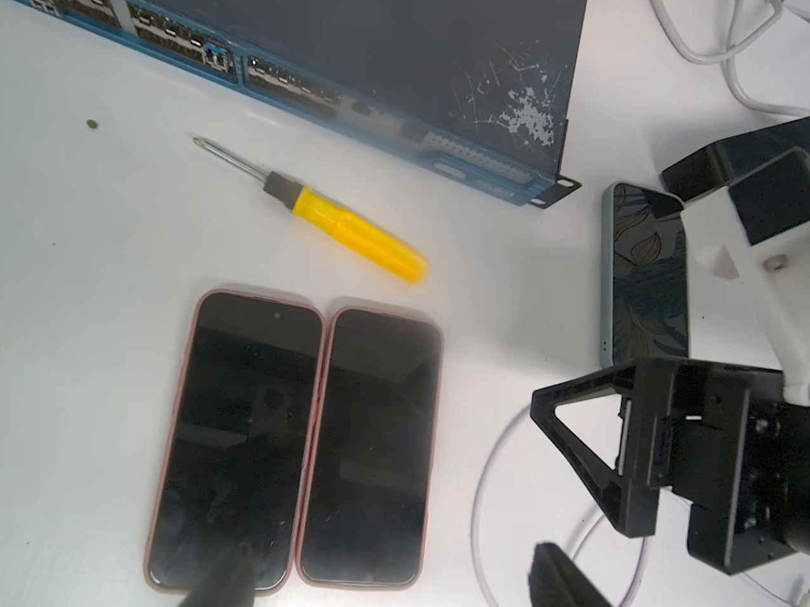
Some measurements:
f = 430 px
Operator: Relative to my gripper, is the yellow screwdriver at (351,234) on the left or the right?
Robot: That's left.
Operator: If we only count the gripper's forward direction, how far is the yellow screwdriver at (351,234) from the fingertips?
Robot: Estimated 19.9 cm.
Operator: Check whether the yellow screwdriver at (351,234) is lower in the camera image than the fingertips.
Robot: No.
